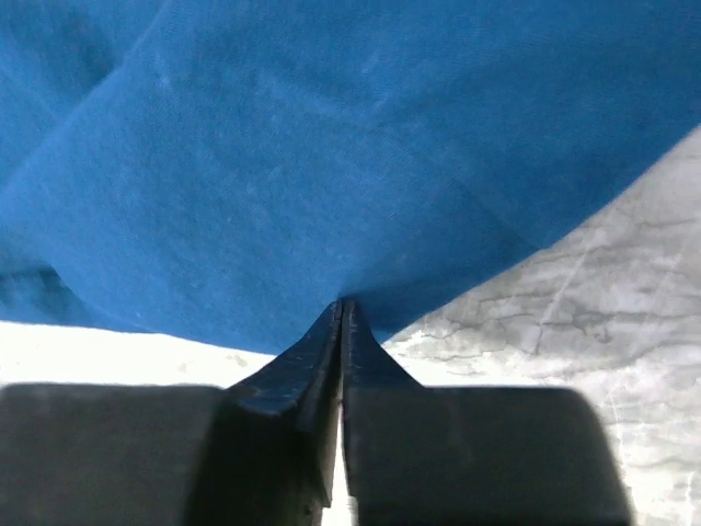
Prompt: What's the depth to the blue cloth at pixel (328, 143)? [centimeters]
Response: ~12cm

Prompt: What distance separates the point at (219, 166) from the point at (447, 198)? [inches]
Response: ~3in

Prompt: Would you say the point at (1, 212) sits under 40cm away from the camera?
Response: yes

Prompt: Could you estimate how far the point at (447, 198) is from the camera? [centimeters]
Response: ~12cm

